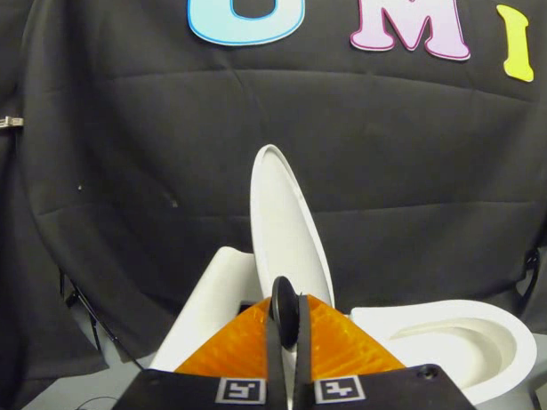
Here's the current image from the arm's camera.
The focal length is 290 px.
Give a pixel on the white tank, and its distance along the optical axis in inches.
(213, 306), 15 inches

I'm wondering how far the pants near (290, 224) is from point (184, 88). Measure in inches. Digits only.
can't see any pants

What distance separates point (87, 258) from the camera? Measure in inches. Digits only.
31

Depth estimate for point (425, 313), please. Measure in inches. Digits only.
20

